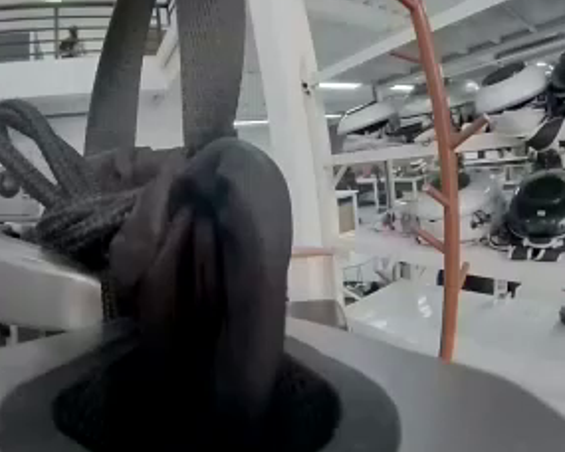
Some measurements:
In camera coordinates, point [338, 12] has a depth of 2639 mm.
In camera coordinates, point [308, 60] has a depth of 1666 mm.
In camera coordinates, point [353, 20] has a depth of 2815 mm.
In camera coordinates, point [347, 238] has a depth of 1772 mm.
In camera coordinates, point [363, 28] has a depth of 3025 mm.
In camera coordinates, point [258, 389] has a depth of 83 mm.
